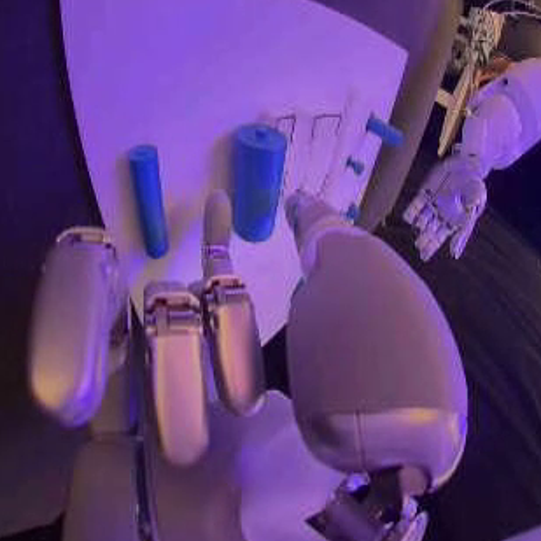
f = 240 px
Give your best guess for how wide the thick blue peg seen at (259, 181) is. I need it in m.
approximately 0.029m
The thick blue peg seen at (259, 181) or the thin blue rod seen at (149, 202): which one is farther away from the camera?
the thick blue peg
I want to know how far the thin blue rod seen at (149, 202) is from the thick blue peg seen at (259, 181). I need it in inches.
approximately 2.5in
